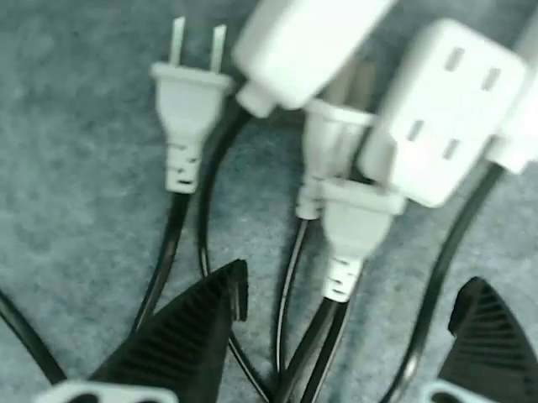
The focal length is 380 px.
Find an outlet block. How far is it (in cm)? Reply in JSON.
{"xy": [441, 110], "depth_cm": 10.6}
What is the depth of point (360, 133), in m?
0.11
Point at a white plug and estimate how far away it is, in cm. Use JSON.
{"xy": [346, 220], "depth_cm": 11.4}
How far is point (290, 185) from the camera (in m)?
0.13
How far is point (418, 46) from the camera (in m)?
0.11
